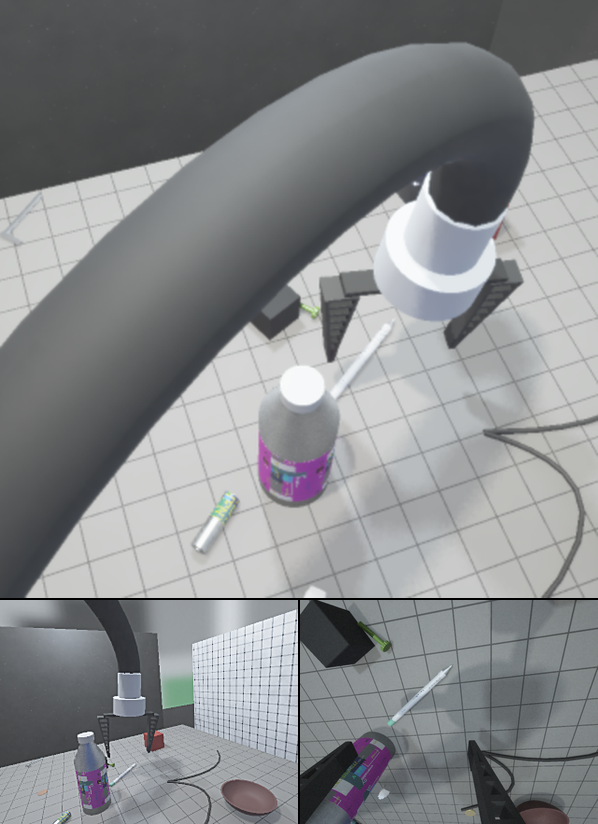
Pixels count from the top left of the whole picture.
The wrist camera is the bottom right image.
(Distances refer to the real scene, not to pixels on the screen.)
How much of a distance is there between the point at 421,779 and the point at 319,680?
21.5 centimetres

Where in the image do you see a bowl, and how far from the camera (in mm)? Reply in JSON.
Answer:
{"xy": [541, 813], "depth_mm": 243}

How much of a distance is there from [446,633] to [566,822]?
0.343m

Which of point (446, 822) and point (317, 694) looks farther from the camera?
point (446, 822)

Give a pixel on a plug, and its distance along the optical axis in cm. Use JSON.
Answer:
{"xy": [385, 792], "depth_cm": 24.5}

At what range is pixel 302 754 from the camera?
0.773 ft

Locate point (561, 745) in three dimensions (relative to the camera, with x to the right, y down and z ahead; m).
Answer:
(0.157, 0.047, 0.177)

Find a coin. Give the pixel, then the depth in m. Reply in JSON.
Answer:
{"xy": [470, 813], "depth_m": 0.267}

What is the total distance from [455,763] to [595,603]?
0.235 m

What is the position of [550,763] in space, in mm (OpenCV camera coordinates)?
(154, 77, 192)

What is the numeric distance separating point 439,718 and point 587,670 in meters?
0.171

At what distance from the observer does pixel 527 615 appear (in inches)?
4.65

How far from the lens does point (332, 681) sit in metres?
0.165

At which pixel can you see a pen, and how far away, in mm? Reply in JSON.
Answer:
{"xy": [419, 695], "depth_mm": 154}

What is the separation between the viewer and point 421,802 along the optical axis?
0.271 metres

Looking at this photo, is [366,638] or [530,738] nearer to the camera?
[366,638]

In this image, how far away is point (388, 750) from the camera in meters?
0.190

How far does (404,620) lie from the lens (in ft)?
0.422

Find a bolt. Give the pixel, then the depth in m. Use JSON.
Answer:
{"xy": [383, 644], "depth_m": 0.130}

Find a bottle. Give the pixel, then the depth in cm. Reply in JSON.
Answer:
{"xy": [356, 781], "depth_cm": 13.6}

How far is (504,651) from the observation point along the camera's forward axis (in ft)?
0.435

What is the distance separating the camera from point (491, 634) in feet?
0.417

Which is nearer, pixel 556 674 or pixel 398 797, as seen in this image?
pixel 556 674
